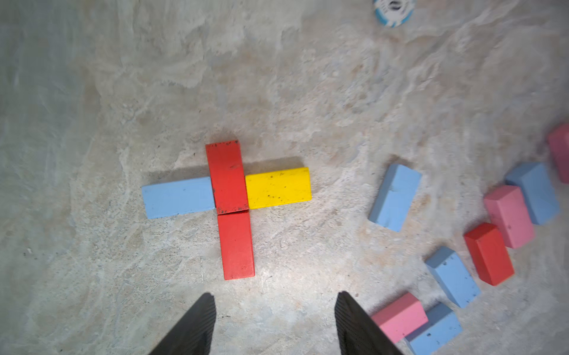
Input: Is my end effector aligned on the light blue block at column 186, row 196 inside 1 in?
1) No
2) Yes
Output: 1
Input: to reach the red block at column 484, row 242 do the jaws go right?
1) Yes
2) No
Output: 1
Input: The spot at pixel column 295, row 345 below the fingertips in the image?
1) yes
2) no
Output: 1
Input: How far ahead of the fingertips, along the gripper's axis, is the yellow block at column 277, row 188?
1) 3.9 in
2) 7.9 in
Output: 1
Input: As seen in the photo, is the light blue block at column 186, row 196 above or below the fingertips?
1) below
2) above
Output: 2
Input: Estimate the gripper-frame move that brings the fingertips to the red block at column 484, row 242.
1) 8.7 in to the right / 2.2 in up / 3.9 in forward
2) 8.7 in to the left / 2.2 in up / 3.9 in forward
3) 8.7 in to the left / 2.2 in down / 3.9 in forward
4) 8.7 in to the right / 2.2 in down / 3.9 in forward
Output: 4
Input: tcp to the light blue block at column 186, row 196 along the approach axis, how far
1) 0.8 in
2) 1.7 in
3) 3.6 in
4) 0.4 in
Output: 3
